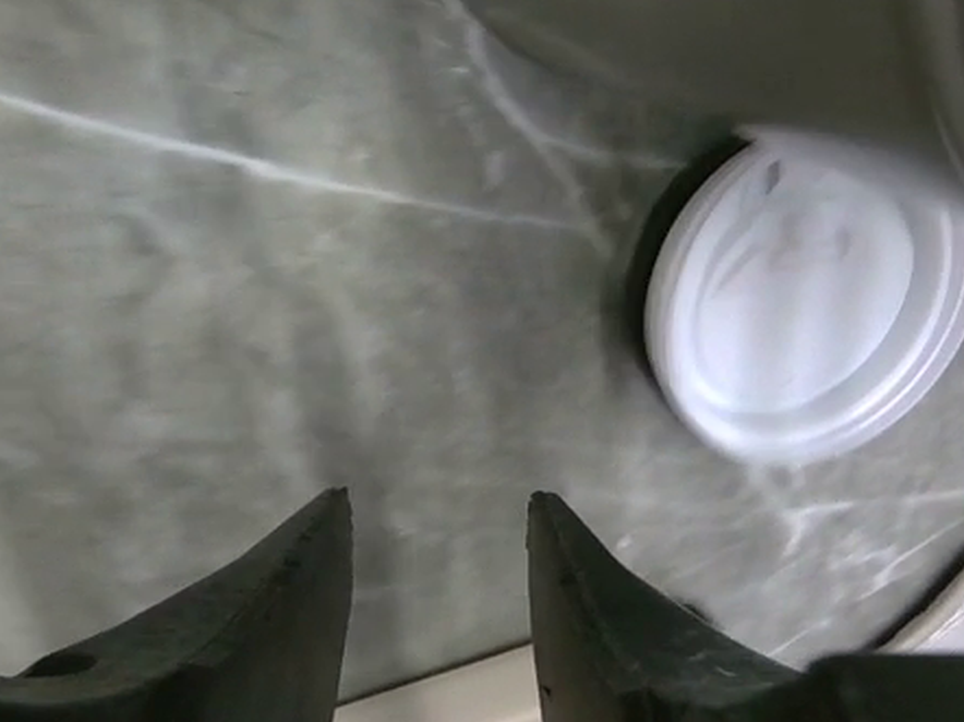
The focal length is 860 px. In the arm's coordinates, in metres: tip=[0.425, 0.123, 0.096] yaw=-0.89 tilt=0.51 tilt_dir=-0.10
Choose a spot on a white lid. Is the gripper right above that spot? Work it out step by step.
White lid: pixel (812, 297)
Where the gripper would land: (330, 326)
Offset right in the picture ≈ 0.127 m
Offset up in the picture ≈ -0.002 m
Picture right, in the arm's axes = (cos(yaw), sin(yaw)) = (cos(-0.89), sin(-0.89)) = (0.629, -0.777)
Picture up, in the arm's axes = (-sin(yaw), cos(yaw)) = (0.777, 0.629)
Move = offset right × picture right + offset up × picture up = 0.127 × (0.629, -0.777) + (-0.002) × (0.777, 0.629) = (0.078, -0.100) m
New position = tip + move = (0.425, 0.123) + (0.078, -0.100) = (0.503, 0.023) m
Length of the move = √(0.078² + (-0.100)²) = 0.127 m
Lined up (within 0.02 m)? 0.127 ≥ 0.02, so no
